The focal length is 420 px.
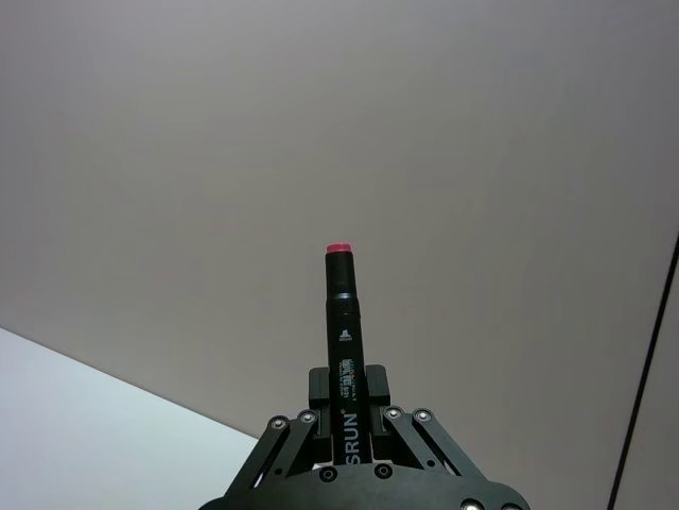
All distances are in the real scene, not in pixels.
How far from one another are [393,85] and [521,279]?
0.229 metres

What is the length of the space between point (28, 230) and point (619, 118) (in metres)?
0.821

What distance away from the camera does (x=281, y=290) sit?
19.94 inches

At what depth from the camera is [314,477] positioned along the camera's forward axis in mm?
104

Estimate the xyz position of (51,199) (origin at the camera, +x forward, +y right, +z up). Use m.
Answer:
(0.646, -0.446, 0.088)

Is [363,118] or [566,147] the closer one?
[566,147]

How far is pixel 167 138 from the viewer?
538 mm

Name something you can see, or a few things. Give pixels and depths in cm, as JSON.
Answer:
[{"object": "pen", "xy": [342, 308], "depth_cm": 16.1}]

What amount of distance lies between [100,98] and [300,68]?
305 mm

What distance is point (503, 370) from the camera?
0.412 m

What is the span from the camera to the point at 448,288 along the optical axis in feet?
1.391

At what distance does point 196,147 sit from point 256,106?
3.85 inches

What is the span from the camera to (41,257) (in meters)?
0.678

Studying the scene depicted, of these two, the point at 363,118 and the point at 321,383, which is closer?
the point at 321,383

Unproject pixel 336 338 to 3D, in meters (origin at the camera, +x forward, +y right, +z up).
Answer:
(0.157, 0.000, -0.031)

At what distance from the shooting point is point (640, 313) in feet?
1.177

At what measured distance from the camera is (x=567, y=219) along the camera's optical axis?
0.372 metres

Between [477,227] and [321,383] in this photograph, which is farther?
[477,227]
